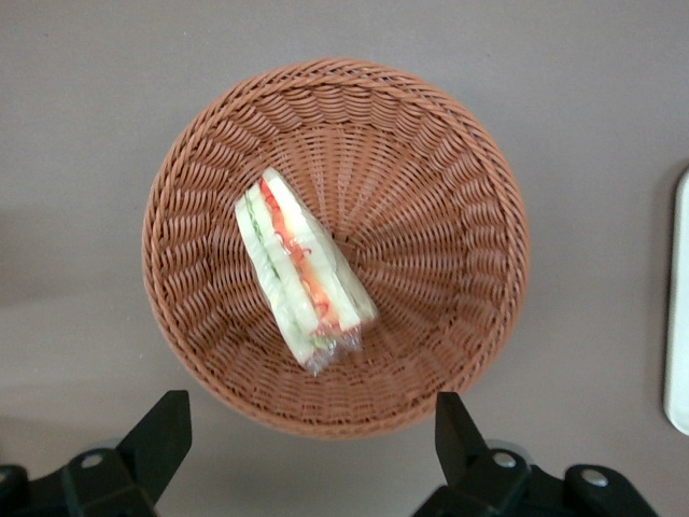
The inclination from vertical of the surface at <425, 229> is 84 degrees.
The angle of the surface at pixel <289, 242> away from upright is 49 degrees.
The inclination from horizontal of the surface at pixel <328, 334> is 17 degrees.
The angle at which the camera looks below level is 78 degrees.
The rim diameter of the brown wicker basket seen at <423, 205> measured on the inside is 27.2 centimetres.
